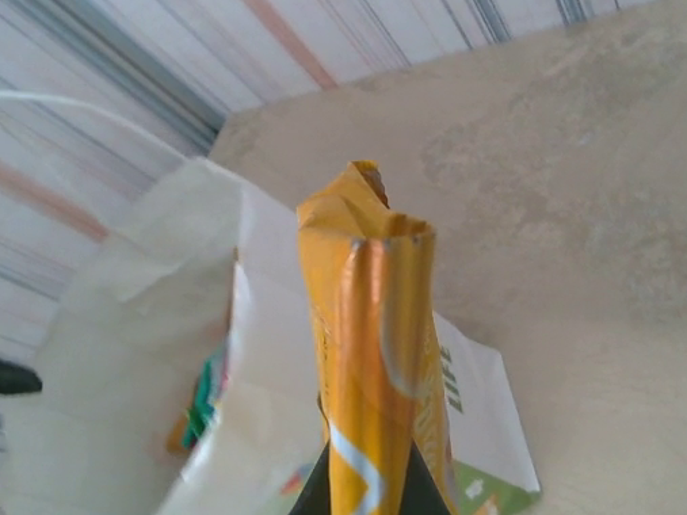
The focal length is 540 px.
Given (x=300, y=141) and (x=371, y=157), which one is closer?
(x=371, y=157)

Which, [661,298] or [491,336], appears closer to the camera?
[661,298]

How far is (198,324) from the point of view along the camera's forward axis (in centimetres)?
39.5

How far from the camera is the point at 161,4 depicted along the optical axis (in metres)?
0.74

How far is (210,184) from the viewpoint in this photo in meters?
0.34

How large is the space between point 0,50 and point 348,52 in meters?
0.48

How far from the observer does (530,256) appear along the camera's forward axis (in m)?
0.44

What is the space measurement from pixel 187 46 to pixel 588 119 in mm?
594

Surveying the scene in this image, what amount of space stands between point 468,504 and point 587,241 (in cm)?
22.8

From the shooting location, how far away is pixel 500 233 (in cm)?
47.4

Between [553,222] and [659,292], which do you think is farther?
[553,222]

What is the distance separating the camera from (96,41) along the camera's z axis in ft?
2.69

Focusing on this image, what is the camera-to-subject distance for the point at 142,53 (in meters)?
0.84

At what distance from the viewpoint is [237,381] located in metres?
0.20

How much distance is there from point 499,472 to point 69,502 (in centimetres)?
25.4

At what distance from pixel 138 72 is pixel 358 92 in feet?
1.26

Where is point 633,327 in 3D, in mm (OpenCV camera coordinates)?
(205, 49, 368)

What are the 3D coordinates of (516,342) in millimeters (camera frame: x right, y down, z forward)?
(137, 67, 416)

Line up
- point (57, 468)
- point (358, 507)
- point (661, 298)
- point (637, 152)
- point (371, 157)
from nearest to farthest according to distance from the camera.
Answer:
1. point (358, 507)
2. point (57, 468)
3. point (661, 298)
4. point (637, 152)
5. point (371, 157)

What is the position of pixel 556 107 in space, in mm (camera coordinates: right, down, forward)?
(204, -144, 501)

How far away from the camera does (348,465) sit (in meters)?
0.07

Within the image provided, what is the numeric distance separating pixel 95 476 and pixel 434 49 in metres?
0.56

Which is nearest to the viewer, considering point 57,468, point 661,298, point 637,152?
point 57,468
